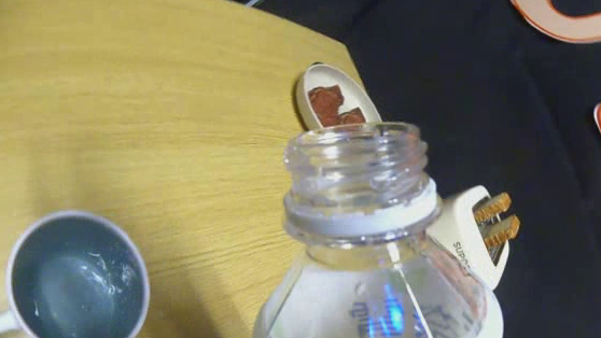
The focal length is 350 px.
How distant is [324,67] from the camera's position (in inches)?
25.13

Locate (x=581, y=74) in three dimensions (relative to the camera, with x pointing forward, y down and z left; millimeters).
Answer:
(475, -240, -469)

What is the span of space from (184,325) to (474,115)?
1.998 ft

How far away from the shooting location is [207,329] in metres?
0.260

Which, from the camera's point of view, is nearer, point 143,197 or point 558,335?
point 143,197

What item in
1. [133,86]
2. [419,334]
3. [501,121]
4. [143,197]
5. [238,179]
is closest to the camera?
[419,334]

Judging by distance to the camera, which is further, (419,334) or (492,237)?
(492,237)

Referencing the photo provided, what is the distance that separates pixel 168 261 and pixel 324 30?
2.633 ft

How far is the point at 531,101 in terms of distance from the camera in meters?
0.535

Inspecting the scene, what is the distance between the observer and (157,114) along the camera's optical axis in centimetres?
34.7

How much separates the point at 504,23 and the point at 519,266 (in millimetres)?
563

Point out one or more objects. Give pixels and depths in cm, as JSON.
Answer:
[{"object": "small white coaster", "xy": [334, 98], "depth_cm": 61.8}, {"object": "wooden counter", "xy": [129, 101], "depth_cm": 32.4}, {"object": "white plug", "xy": [476, 231], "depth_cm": 36.2}]

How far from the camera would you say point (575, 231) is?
45.0 cm

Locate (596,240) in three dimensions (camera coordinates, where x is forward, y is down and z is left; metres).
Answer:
(0.422, 0.107, -0.481)

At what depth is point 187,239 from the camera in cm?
30.4

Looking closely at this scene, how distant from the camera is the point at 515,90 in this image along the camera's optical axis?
557 mm

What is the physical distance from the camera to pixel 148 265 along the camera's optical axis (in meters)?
0.261

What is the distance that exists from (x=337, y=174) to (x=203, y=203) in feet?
0.953
